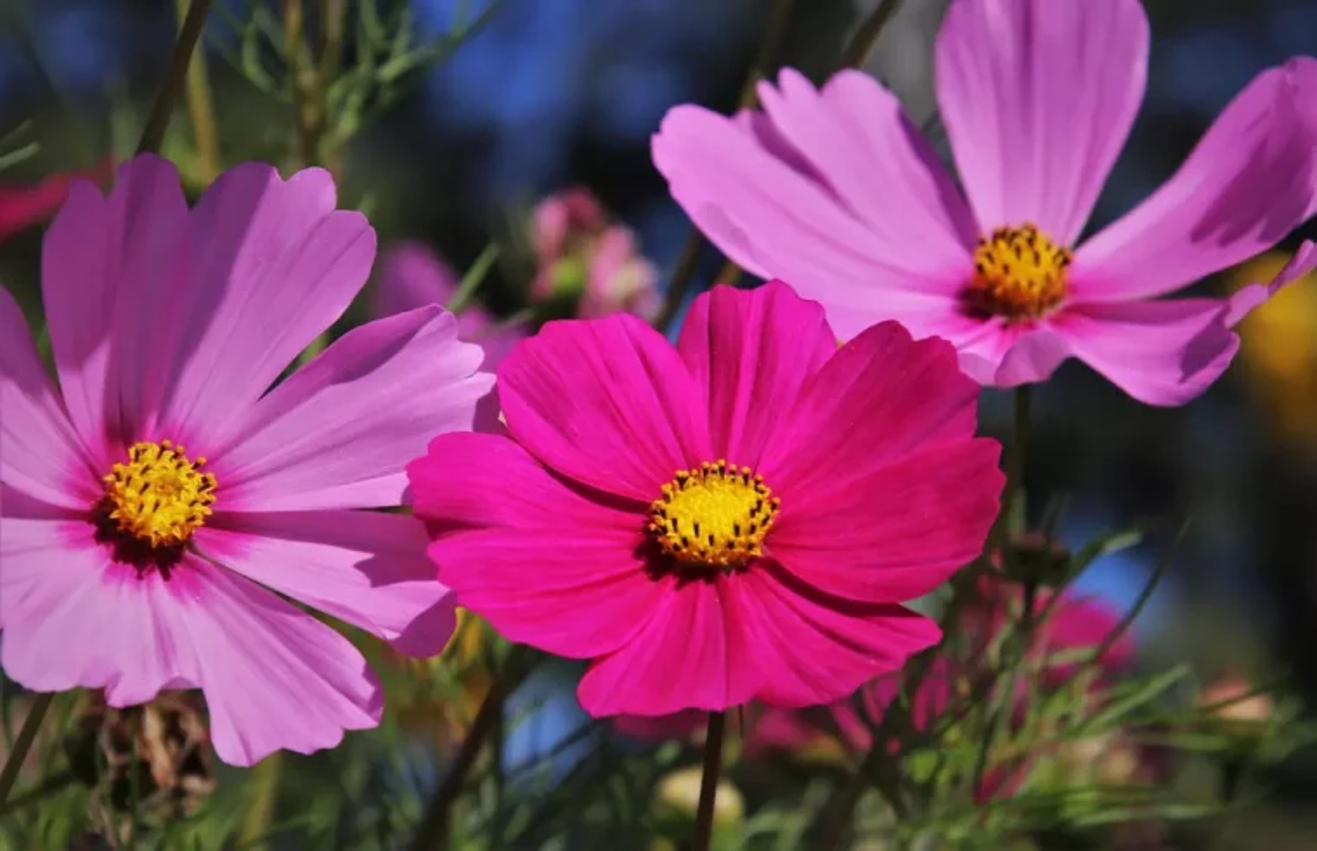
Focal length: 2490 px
- object width the magenta cosmos flower near column 714, row 501: 0.07 meters
- the pink petal near column 118, row 300 end-to-end length: 0.04 meters
